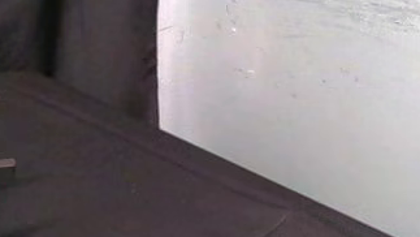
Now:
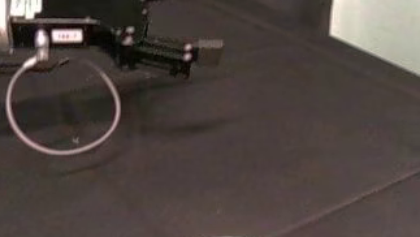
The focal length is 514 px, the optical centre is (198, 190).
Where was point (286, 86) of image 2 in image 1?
[102, 183]
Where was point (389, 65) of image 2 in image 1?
[201, 152]
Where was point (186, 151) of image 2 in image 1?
out of view
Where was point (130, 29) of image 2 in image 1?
out of view
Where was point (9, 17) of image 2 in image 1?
out of view
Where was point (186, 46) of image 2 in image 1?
out of view
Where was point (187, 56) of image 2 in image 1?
out of view
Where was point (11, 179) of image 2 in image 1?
out of view
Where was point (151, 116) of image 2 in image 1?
out of view
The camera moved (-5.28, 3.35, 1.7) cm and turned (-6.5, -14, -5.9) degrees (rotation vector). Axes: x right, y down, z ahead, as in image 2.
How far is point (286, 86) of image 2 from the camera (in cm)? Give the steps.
Same point in image 1: (102, 183)
Lens distortion: small
Corrected for the turn = (102, 183) rotated by (6.5, 14, 5.9) degrees = (233, 121)
Disparity in x = 233 - 286 = -53 px
Pixels from centre = 233 - 198 = 35 px
Depth = (focal length * move right - pixels from centre * move ahead) / disparity = (514 * (-5.28) - 35 * 1.7) / (-53) = (-2713.92 - 59.5) / (-53) = -2773.42 / (-53) = 52.3 cm
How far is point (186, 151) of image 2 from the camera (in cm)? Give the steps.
Same point in image 1: out of view, so can't triangulate
Estimated depth ~ 41.9 cm
